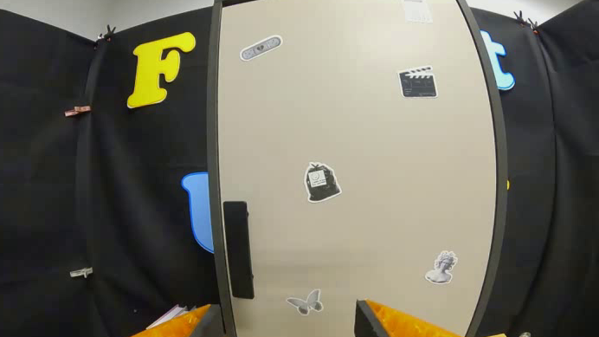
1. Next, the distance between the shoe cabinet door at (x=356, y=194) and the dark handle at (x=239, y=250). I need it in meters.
Around 0.172 m.
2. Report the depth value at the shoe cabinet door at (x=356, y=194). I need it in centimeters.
Maybe 33.3 cm.
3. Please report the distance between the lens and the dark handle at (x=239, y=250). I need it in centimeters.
I'd estimate 35.3 cm.
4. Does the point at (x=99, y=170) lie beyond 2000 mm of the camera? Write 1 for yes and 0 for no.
0
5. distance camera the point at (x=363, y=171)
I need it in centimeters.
Depth: 33.2 cm.
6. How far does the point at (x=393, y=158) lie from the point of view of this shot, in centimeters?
Depth: 32.4 cm.
